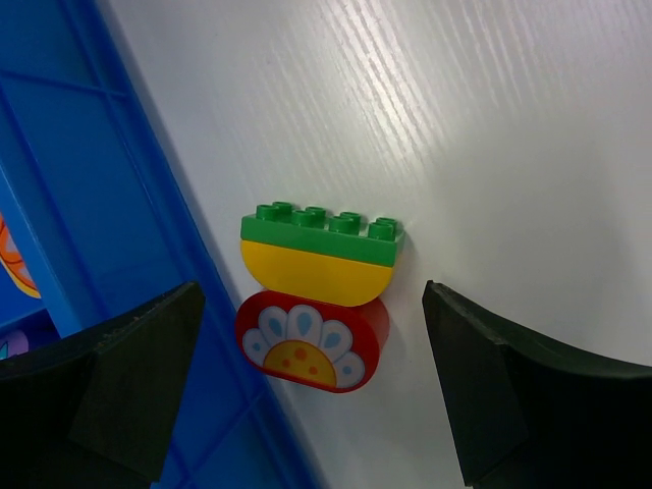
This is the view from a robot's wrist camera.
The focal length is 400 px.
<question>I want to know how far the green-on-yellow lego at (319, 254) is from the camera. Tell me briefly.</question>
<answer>6 inches.</answer>
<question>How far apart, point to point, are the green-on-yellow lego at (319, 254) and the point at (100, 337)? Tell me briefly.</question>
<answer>3 inches</answer>
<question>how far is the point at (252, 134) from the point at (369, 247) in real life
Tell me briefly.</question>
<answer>Straight line: 3 inches.</answer>
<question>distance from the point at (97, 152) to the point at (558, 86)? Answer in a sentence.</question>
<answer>They're about 7 inches apart.</answer>
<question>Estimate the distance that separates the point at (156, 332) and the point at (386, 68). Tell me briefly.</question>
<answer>Roughly 5 inches in a straight line.</answer>
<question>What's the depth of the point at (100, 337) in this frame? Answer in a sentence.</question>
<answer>I'd say 4 inches.</answer>
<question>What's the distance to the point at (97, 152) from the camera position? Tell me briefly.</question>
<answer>About 6 inches from the camera.</answer>
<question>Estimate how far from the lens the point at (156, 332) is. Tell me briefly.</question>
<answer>4 inches.</answer>
